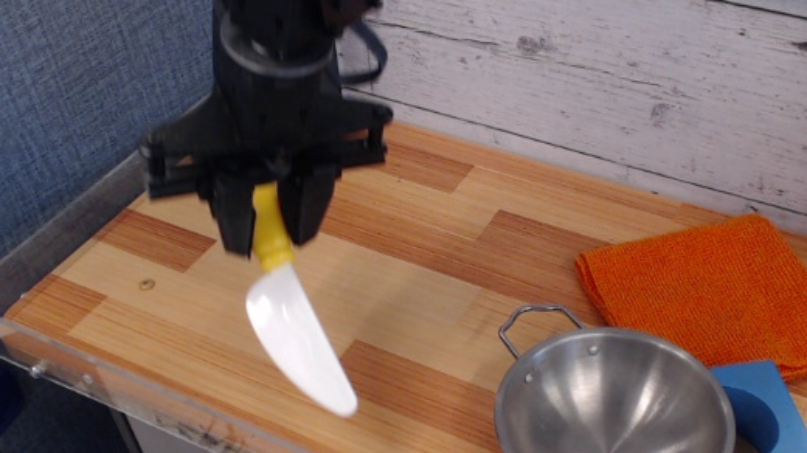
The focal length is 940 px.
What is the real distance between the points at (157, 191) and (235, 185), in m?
0.030
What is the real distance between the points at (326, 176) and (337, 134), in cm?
1.9
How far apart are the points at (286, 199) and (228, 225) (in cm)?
4.2
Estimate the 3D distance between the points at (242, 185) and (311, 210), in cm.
3.8
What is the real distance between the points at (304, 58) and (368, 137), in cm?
7.1
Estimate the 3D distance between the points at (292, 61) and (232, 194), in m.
0.069
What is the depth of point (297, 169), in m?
0.399
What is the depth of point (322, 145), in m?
0.394
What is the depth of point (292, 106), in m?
0.361
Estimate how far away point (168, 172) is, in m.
0.376
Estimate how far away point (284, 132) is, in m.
0.370
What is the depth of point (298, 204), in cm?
41.3
